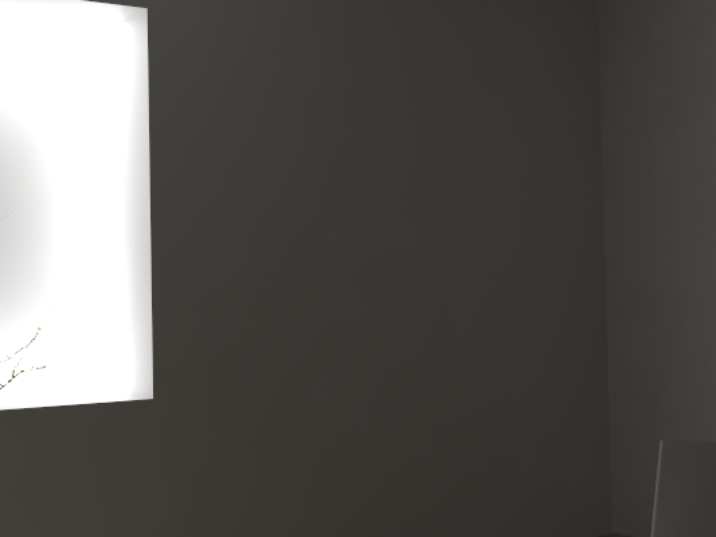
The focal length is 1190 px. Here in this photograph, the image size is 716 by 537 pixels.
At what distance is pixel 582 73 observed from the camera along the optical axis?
192 inches

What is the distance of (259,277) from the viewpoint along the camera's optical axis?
405 centimetres

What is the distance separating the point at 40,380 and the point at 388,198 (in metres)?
1.37

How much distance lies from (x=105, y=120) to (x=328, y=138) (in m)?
0.78

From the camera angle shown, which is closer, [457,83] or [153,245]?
[153,245]

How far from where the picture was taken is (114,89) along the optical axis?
422 centimetres

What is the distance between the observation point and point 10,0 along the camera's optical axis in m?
3.73

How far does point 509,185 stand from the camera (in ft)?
15.3

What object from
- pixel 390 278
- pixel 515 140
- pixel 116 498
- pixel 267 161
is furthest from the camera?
pixel 515 140

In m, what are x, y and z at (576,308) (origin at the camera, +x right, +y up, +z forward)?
(0.89, -0.16, 4.83)

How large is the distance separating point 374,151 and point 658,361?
1.43 meters

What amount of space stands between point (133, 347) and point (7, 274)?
0.49 meters

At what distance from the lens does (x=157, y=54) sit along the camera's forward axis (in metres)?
3.87

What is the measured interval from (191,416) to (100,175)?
3.05 feet

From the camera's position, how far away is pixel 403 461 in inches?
171

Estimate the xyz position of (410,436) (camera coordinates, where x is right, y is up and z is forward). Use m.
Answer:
(0.19, -0.62, 4.37)

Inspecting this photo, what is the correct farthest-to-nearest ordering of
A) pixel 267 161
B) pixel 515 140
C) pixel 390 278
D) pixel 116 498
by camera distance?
pixel 515 140 → pixel 390 278 → pixel 267 161 → pixel 116 498

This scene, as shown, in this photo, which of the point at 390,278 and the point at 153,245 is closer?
the point at 153,245

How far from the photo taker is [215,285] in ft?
13.0

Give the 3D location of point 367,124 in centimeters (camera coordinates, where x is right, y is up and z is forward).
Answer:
(3, 52, 430)

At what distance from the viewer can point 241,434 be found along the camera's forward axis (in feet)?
13.1
